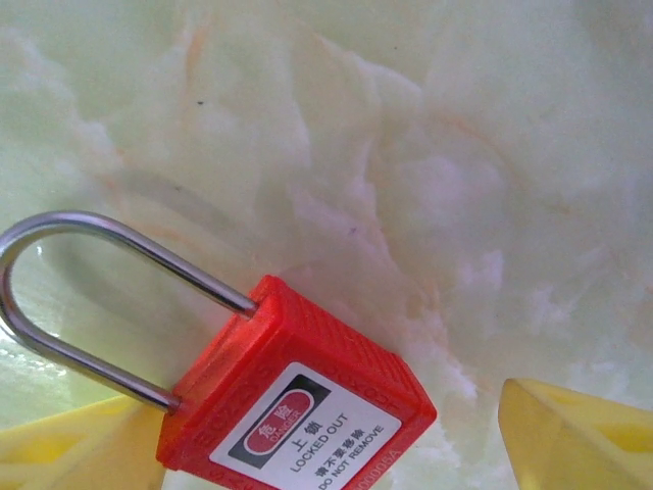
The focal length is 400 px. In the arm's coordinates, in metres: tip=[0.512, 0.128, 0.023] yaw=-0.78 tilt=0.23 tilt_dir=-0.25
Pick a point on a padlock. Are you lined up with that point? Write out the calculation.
Padlock: pixel (293, 402)
Where the gripper would land: (336, 401)
Error right in the picture ~ -0.011 m
Error up in the picture ~ 0.010 m
Picture right, in the arm's axes = (cos(yaw), sin(yaw)) = (cos(-0.78), sin(-0.78)) = (0.711, -0.703)
Picture up, in the arm's axes = (-sin(yaw), cos(yaw)) = (0.703, 0.711)
Move = error right * picture right + error up * picture up = -0.011 * (0.711, -0.703) + 0.010 * (0.703, 0.711) = (-0.001, 0.015) m
Target = tip + move = (0.512, 0.128) + (-0.001, 0.015) = (0.511, 0.143) m
Distance to move = sqrt((-0.001)**2 + 0.015**2) = 0.015 m
Lined up (within 0.02 m)? 0.015 < 0.02, so yes
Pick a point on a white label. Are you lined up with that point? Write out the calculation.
White label: pixel (309, 434)
Where the gripper would land: (336, 401)
Error right in the picture ~ -0.008 m
Error up in the picture ~ 0.001 m
Picture right, in the arm's axes = (cos(yaw), sin(yaw)) = (cos(-0.78), sin(-0.78)) = (0.711, -0.703)
Picture up, in the arm's axes = (-sin(yaw), cos(yaw)) = (0.703, 0.711)
Move = error right * picture right + error up * picture up = -0.008 * (0.711, -0.703) + 0.001 * (0.703, 0.711) = (-0.005, 0.006) m
Target = tip + move = (0.512, 0.128) + (-0.005, 0.006) = (0.507, 0.134) m
Distance to move = sqrt((-0.005)**2 + 0.006**2) = 0.008 m
Lined up (within 0.02 m)? 0.008 < 0.02, so yes
